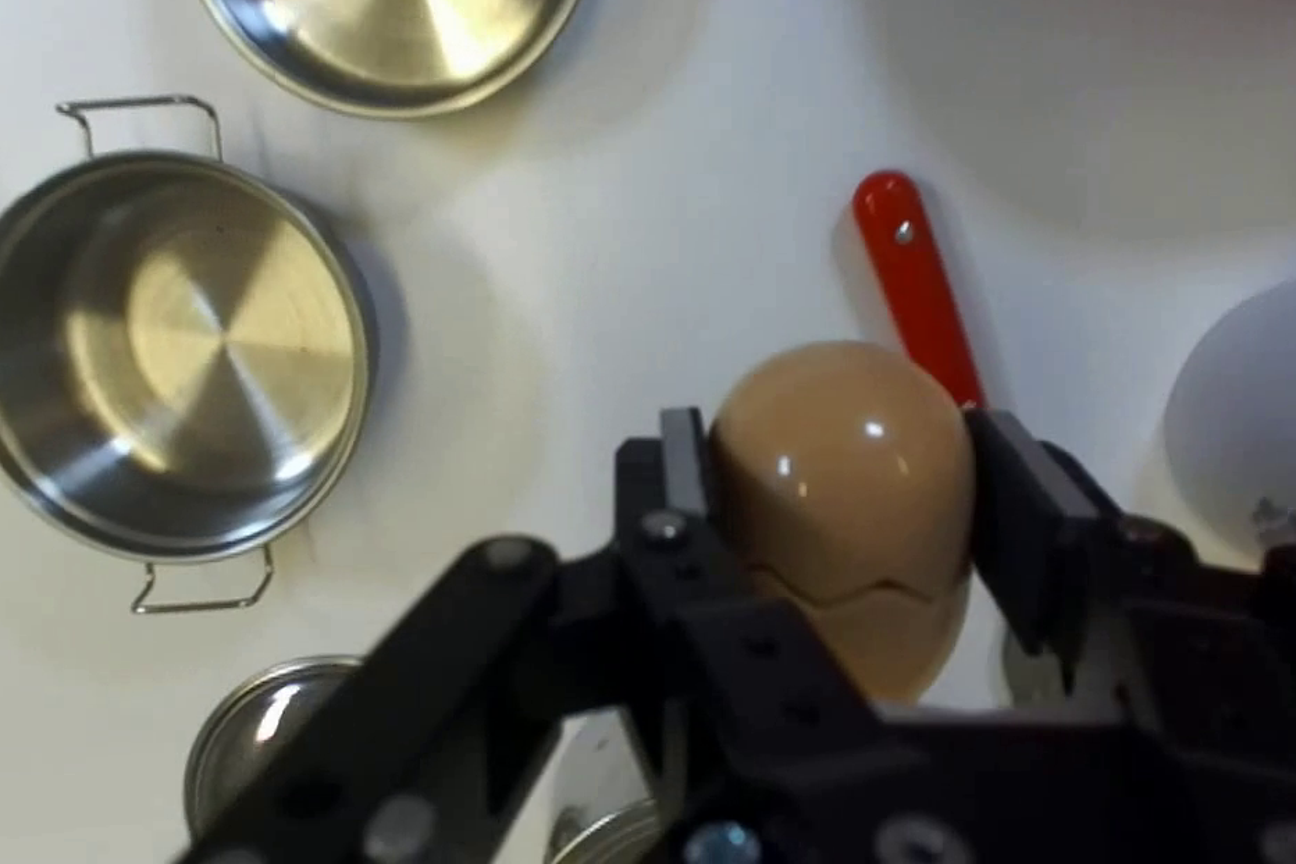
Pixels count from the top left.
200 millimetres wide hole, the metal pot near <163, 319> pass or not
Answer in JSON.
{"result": true}
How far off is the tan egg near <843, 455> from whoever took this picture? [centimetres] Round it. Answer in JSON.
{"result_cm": 15}
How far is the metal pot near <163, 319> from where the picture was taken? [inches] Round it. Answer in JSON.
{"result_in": 11}
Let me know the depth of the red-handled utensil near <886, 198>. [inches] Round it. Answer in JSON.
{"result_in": 10}
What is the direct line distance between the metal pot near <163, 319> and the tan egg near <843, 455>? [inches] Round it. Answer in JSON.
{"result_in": 9}
